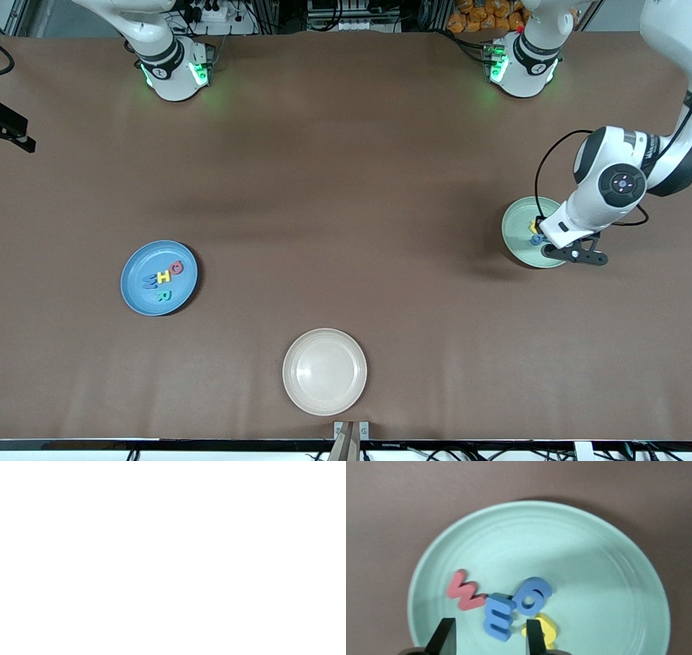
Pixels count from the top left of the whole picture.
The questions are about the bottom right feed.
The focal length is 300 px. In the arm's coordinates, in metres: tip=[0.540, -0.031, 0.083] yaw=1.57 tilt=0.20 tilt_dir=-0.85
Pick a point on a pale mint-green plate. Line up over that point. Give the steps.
Pale mint-green plate: at (607, 575)
Going straight down, the gripper lands at: (512, 584)
Offset right in the picture: about 0.075 m
Offset up in the picture: about 0.011 m
Picture right, in the arm's axes = (cos(yaw), sin(yaw)) = (cos(1.57), sin(1.57)) = (0.001, 1.000)
Picture up, in the arm's axes = (-sin(yaw), cos(yaw)) = (-1.000, 0.001)
Move = offset right * picture right + offset up * picture up = 0.075 * (0.001, 1.000) + 0.011 * (-1.000, 0.001) = (-0.011, 0.075) m
Goal = tip + move = (0.540, -0.031) + (-0.011, 0.075) = (0.529, 0.044) m
Length of the move = sqrt((-0.011)^2 + 0.075^2) = 0.076 m
Lined up before moving (within 0.02 m)? 0.076 >= 0.02, so no
